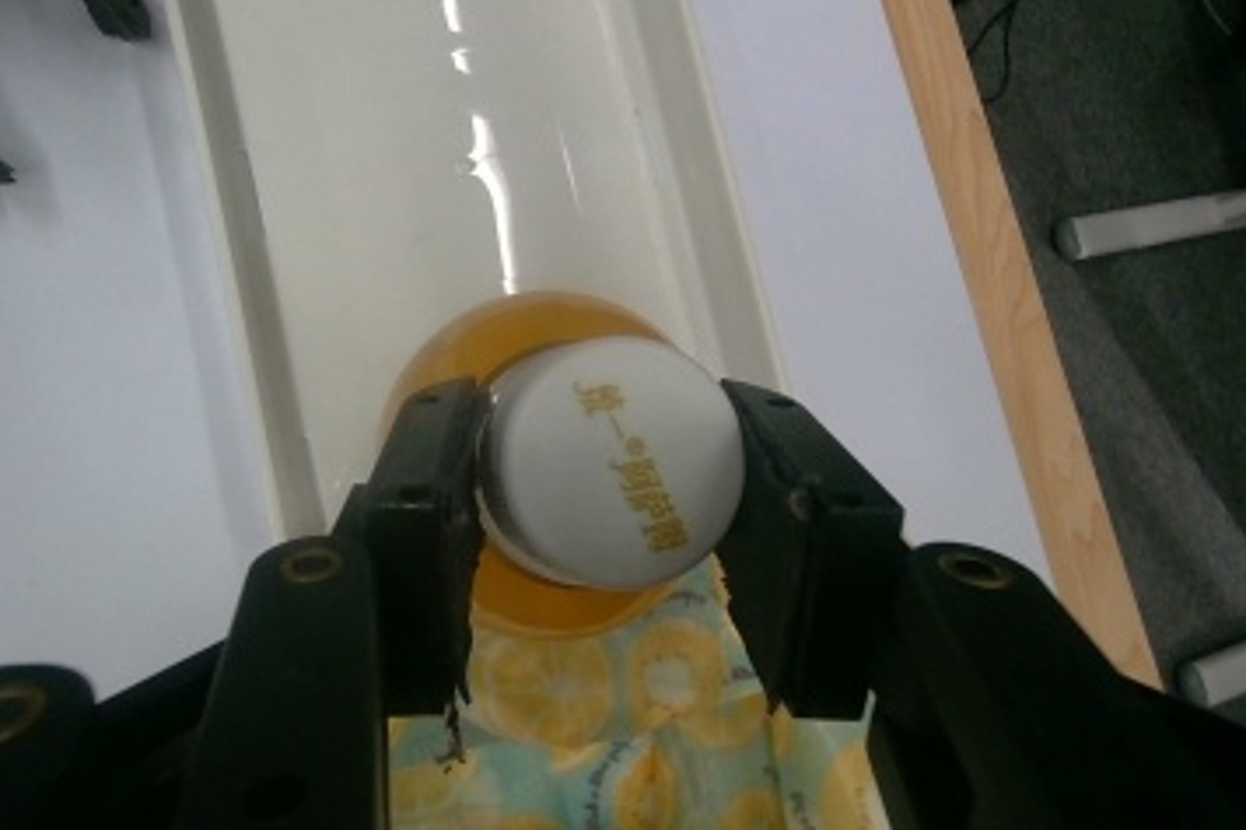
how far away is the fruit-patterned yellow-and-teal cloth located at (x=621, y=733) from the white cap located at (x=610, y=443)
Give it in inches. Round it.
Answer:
About 8 in
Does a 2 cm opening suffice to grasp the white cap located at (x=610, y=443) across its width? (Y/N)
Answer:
N
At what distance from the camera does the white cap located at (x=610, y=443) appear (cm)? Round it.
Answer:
About 9 cm
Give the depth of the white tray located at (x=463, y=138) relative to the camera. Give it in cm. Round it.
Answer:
About 32 cm
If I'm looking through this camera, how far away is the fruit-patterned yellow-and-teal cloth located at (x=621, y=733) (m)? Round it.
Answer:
About 0.25 m
